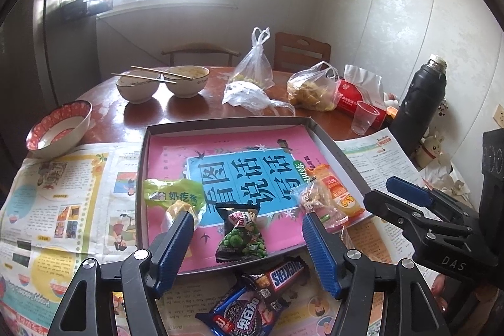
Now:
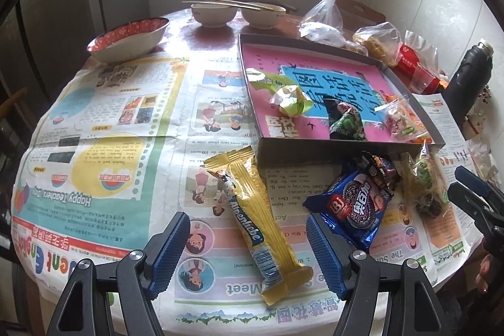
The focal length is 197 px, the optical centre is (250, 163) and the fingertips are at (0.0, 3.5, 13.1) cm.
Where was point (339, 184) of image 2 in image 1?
[222, 304]
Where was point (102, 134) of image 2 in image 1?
[45, 244]
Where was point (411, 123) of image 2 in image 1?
[328, 207]
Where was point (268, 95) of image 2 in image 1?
[161, 211]
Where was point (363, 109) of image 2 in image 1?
[274, 197]
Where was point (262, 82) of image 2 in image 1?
[155, 200]
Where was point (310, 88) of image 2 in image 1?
[213, 184]
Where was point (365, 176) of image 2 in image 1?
[252, 293]
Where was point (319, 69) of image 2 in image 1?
[231, 151]
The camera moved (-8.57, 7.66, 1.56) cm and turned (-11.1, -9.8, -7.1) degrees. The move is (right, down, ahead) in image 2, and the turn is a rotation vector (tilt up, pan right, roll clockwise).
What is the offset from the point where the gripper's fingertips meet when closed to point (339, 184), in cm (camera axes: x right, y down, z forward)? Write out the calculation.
In image 1: (222, 304)
Lens distortion: too large to triangulate
Depth by eye ≈ 14.9 cm
Right of the camera ≈ 7.3 cm
Down from the camera ≈ 1.7 cm
From the fingertips = (right, down, depth) − fingertips = (7.3, 1.7, 14.9) − (0.0, 3.5, 13.1) = (7.3, -1.8, 1.8) cm
If I closed now, would that point be between the fingertips? no
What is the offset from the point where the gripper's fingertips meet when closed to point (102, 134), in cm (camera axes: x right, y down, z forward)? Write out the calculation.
In image 1: (45, 244)
Lens distortion: too large to triangulate
Depth by eye ≈ 17.5 cm
Right of the camera ≈ -16.6 cm
Down from the camera ≈ -3.3 cm
From the fingertips = (right, down, depth) − fingertips = (-16.6, -3.3, 17.5) − (0.0, 3.5, 13.1) = (-16.6, -6.8, 4.4) cm
If I closed now, would that point be between the fingertips? no
